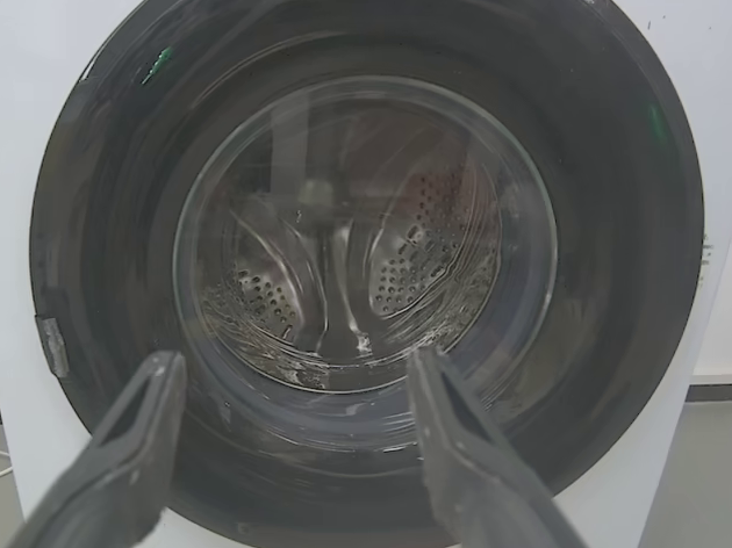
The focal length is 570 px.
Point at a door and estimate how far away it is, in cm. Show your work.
Position in the image: (616, 218)
Edges: (29, 244), (702, 244)
Size in pixels = 702 − 29 = 673 px
Physical size ≈ 47.7 cm
Depth = focal length × physical size ÷ size in pixels = 570 × 47.7 ÷ 673 = 40.4 cm
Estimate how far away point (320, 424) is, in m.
0.524
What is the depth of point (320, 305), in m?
0.508
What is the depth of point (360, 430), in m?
0.525
